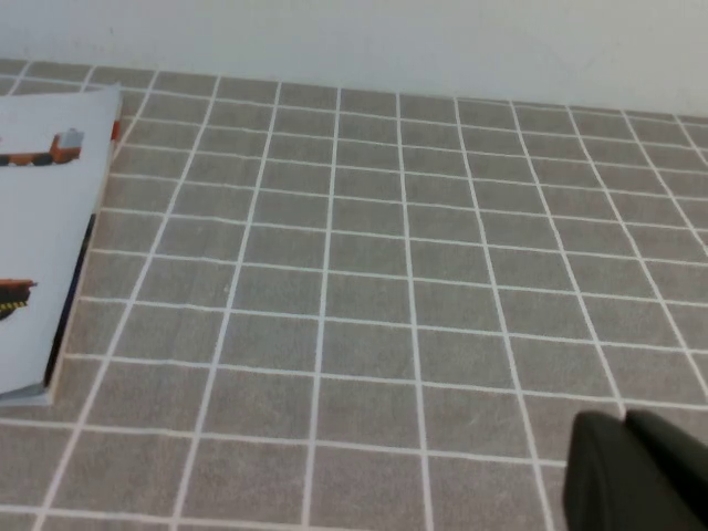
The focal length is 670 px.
(1) Now determine: the spot at 584,197 or the spot at 176,313, which is farther from the camera?
Solution: spot at 584,197
(2) camera distance: the spot at 356,337 less than the spot at 269,211? Answer yes or no.
Solution: Yes.
(3) distance from camera to the spot at 125,434? Use cm. A rough figure will do. Just the number.
Solution: 28
(4) Need the farther of the spot at 602,349 and the spot at 128,164 from the camera.
Solution: spot at 128,164
(5) distance from the spot at 584,197 to the spot at 128,164? Use cm. A rough figure will do. Just the number.
Solution: 31
